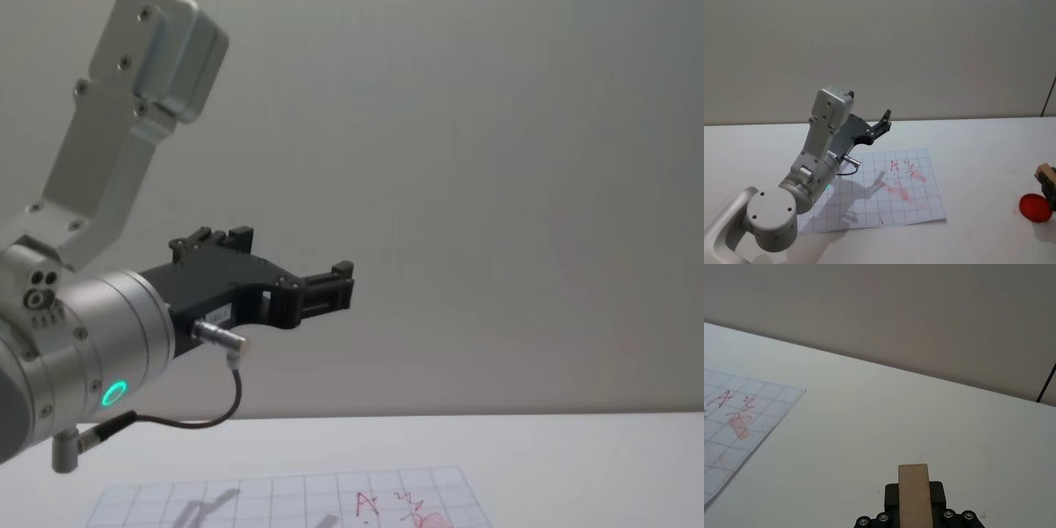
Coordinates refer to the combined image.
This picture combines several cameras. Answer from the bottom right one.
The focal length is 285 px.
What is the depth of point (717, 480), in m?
0.271
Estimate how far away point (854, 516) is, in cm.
26.4
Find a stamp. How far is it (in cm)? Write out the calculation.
Location: (914, 504)
Edge pixels: (899, 507), (931, 505)
Size in the image = √((931 − 899)² + (507 − 505)²) = 32 px
Physical size ≈ 1.7 cm
Distance = focal length × physical size ÷ size in the image = 285 × 1.7 ÷ 32 = 15.1 cm
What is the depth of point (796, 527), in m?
0.252
